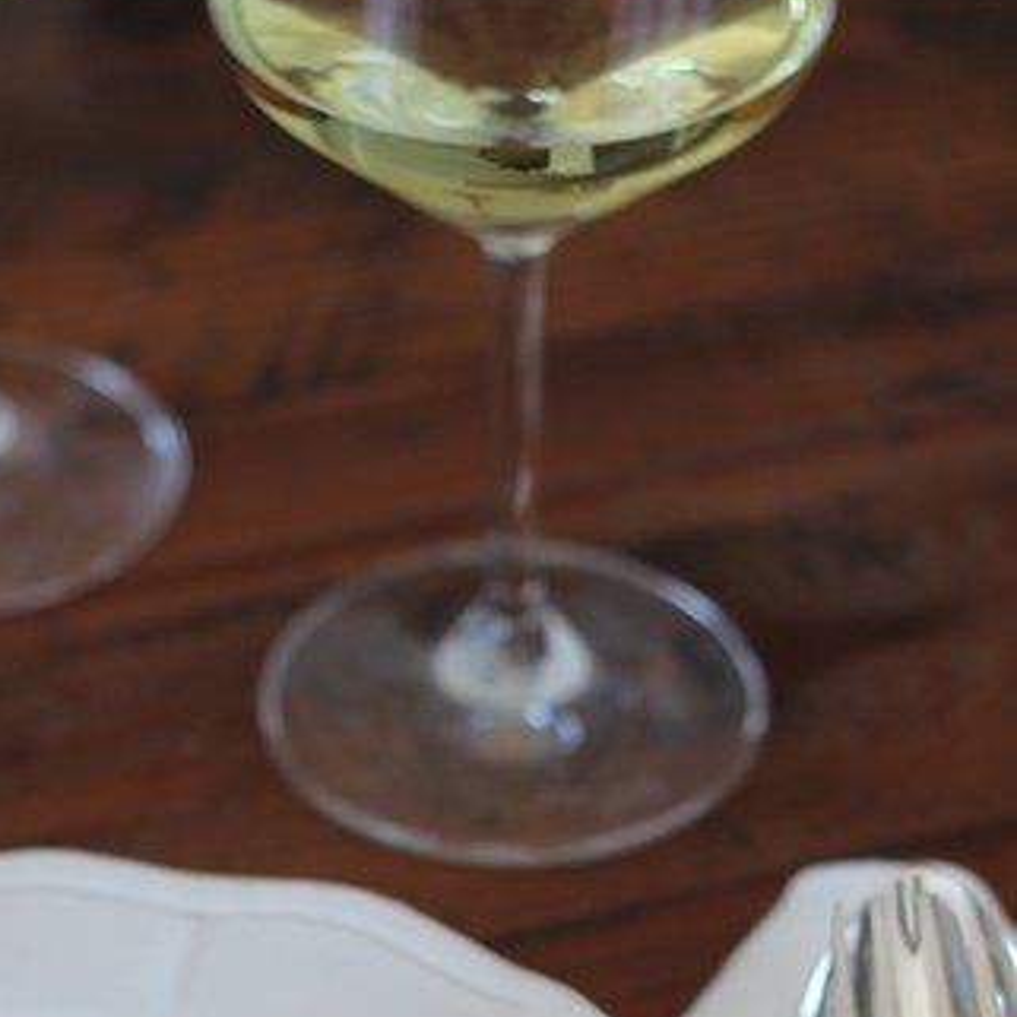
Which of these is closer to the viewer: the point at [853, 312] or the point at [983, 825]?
point at [983, 825]
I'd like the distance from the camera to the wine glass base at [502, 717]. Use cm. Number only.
92.0
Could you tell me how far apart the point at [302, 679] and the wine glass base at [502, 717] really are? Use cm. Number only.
3.6
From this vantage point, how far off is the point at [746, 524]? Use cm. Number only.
96.4
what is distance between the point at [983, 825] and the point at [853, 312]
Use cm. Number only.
17.7
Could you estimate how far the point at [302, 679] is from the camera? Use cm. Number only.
92.3
